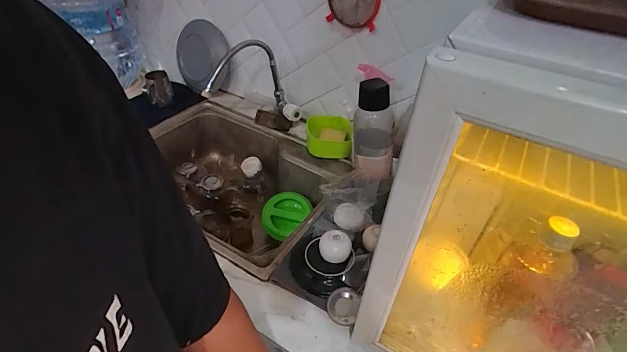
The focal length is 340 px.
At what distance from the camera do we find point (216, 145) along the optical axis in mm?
1172

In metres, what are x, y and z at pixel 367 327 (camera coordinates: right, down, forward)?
(0.079, 0.221, 0.503)

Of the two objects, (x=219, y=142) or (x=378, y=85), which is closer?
(x=378, y=85)

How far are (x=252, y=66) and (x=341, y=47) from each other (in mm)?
342

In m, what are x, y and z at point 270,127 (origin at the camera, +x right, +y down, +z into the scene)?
(-0.128, -0.143, 1.017)

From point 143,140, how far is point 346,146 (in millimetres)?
652

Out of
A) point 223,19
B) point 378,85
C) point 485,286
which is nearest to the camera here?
point 485,286

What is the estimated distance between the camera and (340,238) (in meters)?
0.63

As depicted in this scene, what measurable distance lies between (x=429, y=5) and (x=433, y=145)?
50.7cm

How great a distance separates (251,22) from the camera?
41.78 inches

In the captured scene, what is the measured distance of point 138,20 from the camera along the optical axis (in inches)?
52.66

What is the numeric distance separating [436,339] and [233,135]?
861mm

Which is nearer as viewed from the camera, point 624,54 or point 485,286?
point 624,54

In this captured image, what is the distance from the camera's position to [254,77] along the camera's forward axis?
1095mm

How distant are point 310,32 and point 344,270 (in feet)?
2.02

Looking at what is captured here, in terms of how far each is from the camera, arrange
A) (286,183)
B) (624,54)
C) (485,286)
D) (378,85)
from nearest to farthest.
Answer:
(624,54) → (485,286) → (378,85) → (286,183)

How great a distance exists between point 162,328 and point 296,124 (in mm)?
820

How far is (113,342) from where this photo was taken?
0.19 m

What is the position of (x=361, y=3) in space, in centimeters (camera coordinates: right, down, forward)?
(10.7, -38.4, 76.7)

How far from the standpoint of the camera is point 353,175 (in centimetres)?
71.8

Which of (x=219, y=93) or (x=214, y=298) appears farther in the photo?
(x=219, y=93)

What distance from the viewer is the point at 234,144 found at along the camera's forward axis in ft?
3.70

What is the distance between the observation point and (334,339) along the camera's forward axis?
1.845ft
